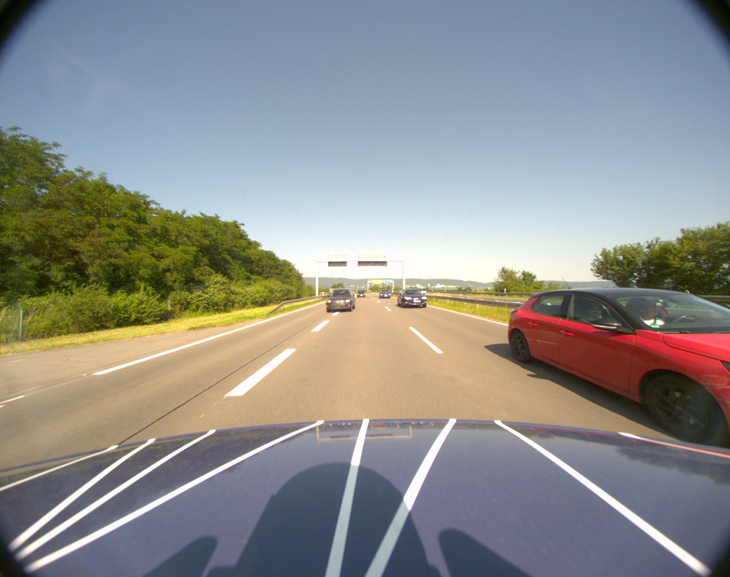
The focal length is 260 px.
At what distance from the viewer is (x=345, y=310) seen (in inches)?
782

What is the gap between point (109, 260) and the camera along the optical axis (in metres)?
17.6

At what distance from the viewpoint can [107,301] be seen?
15257 millimetres

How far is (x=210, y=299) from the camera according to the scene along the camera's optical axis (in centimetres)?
2445

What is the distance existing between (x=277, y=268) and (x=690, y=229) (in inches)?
1859

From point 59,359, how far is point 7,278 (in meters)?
14.1

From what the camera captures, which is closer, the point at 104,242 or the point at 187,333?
the point at 187,333

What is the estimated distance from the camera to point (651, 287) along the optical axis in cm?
2213

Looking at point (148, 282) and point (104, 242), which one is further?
point (148, 282)

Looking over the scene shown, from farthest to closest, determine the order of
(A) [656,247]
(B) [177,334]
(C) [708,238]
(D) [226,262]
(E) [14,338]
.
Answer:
(D) [226,262] > (A) [656,247] > (C) [708,238] > (E) [14,338] > (B) [177,334]

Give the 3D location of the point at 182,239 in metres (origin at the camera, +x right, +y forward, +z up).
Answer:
(-18.37, 25.53, 5.12)

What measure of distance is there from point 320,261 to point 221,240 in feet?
54.1

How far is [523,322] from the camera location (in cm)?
495

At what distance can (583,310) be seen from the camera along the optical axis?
5.07 metres

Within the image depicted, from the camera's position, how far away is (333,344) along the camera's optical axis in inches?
307

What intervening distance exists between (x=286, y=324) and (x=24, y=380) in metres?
8.10

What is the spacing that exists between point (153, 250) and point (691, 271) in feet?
138

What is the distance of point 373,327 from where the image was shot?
11.0 m

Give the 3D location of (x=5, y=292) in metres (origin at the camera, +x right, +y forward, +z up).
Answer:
(-22.56, 16.02, -0.05)

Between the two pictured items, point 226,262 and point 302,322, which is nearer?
point 302,322

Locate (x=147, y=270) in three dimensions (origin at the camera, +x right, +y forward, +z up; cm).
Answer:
(-1679, 1968, 161)

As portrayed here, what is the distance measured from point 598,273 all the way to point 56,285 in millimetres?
45811

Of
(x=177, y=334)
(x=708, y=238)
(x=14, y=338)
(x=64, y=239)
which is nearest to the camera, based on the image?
(x=177, y=334)
